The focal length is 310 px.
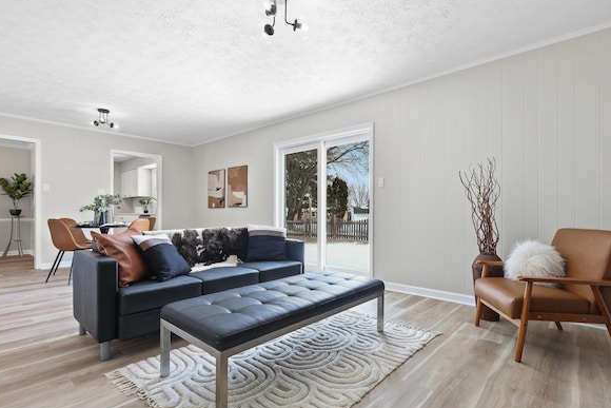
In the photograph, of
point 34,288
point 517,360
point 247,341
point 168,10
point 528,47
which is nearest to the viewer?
point 247,341

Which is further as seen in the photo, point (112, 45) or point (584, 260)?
point (112, 45)

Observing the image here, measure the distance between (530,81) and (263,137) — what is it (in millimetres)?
3972

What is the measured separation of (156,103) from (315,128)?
2.34 metres

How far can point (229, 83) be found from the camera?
3845 millimetres

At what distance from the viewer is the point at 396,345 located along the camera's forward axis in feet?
7.33

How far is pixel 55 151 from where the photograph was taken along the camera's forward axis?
5.51 m

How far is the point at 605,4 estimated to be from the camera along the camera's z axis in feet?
7.66

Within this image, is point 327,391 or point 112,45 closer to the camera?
point 327,391

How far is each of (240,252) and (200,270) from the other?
2.12 ft

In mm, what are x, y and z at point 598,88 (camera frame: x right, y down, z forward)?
(2477, -976, 2612)

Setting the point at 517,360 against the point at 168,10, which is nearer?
the point at 517,360

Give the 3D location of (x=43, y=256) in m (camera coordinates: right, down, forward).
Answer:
(-4.44, 0.90, 5.31)

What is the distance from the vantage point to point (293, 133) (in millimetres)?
5125

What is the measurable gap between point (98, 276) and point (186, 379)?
902 mm

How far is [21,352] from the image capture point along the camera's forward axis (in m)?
2.16

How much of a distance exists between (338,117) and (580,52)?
8.65 feet

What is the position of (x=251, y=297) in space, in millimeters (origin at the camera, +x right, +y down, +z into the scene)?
(-347, 603, 1990)

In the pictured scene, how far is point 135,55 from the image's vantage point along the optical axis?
3.13 m

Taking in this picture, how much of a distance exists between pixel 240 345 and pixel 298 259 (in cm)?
207

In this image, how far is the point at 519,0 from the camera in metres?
2.28

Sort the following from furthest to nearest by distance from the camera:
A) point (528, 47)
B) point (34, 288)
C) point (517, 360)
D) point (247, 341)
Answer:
point (34, 288) → point (528, 47) → point (517, 360) → point (247, 341)

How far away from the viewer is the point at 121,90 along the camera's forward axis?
4.03 m
